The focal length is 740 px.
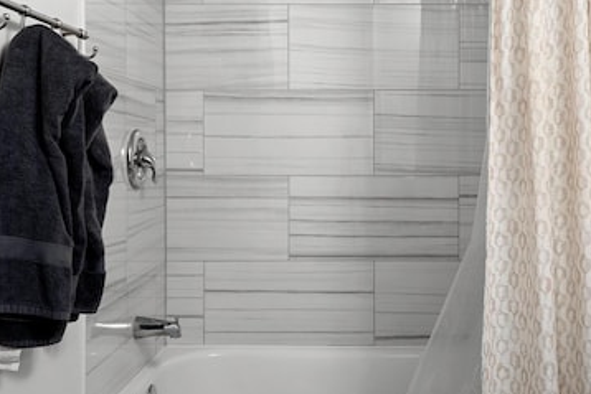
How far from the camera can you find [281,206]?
275 centimetres

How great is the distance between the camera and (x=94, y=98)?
5.43 feet

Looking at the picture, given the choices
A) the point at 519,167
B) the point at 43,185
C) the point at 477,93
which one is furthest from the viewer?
the point at 477,93

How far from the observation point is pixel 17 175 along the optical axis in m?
1.46

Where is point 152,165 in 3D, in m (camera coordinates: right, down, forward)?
(-0.46, -0.10, 2.41)

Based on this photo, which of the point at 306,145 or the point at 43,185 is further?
the point at 306,145

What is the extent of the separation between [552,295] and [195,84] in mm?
1570

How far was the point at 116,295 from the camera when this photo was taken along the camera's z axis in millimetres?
2228

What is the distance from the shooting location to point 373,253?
2.73m

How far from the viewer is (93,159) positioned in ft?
5.82

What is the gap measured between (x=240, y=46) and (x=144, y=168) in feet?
2.08

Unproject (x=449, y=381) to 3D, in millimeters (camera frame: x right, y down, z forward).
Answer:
(421, 502, 2015)

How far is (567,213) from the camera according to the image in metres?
1.73

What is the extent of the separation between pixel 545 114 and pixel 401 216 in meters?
1.08

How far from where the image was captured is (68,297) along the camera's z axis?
1494 mm

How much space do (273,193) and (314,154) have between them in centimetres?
21

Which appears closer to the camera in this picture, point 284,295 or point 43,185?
point 43,185

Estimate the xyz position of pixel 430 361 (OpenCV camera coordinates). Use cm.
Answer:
(37, 45, 204)

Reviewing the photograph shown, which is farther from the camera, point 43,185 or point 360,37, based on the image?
point 360,37

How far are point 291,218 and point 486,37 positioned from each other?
3.22 ft

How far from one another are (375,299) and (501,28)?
131 cm

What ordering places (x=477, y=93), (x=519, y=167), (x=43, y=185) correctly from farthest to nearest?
(x=477, y=93) → (x=519, y=167) → (x=43, y=185)

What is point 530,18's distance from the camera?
167 centimetres
